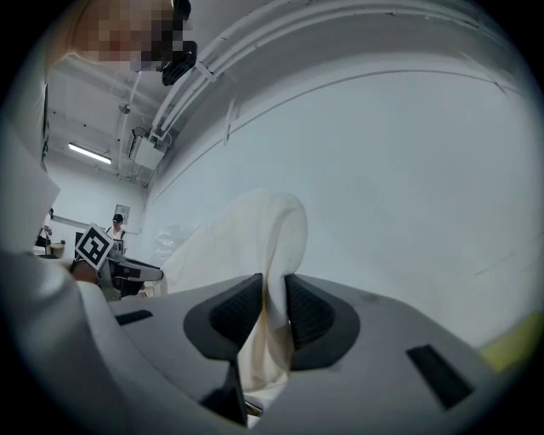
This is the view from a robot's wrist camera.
Under 10 cm from the camera, point (214, 320)?
Yep.
Depth estimate for point (329, 310), please. (Unit: centimetres)
5.4 cm.
Could you estimate how far point (209, 316) is from the camera (centimetres)?
4.8 cm.
Distance of point (209, 316) relative to point (214, 320) (centimetres)?
0.7 cm.
